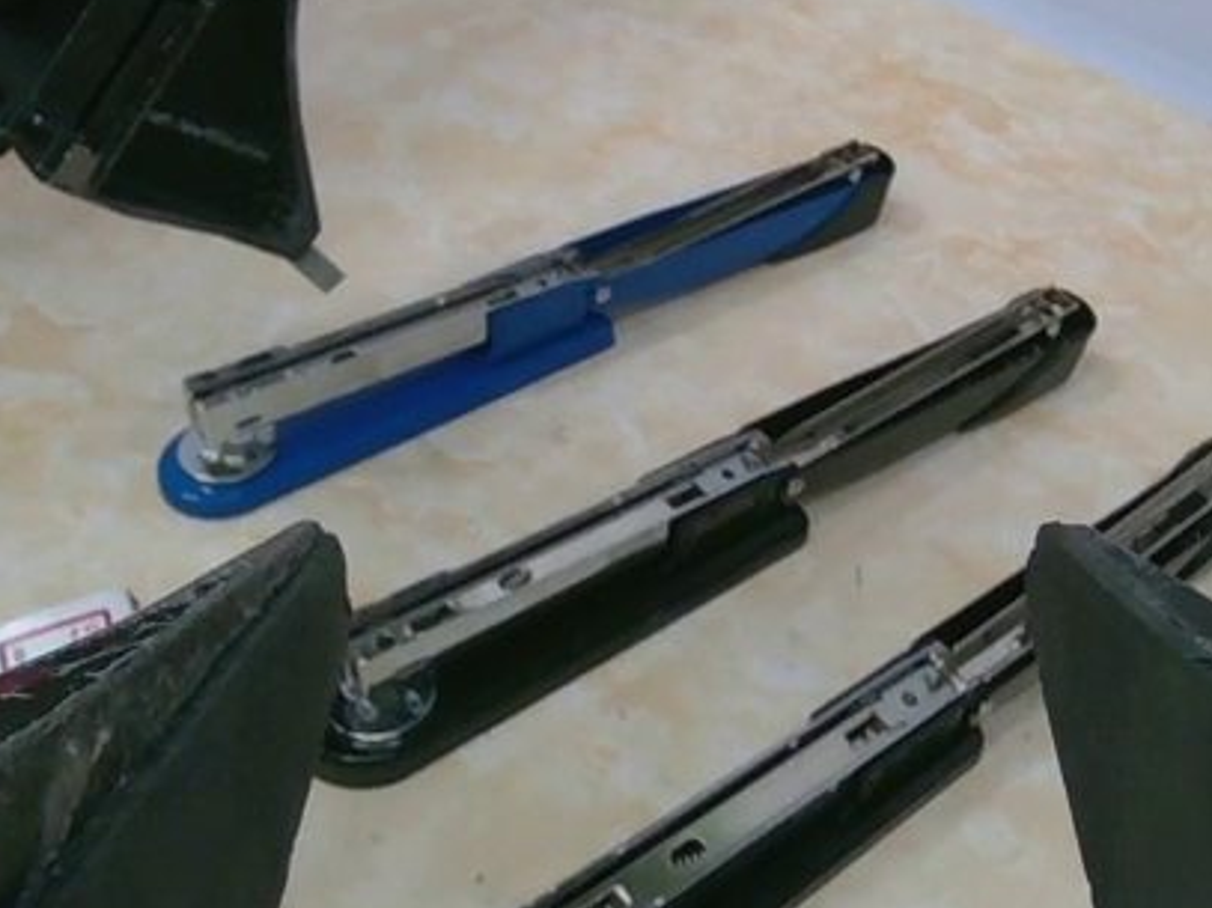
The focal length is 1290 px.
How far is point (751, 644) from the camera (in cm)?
36.3
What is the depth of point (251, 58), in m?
0.293
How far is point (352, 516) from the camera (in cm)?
38.3
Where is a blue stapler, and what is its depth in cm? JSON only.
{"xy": [314, 406], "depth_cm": 39.0}
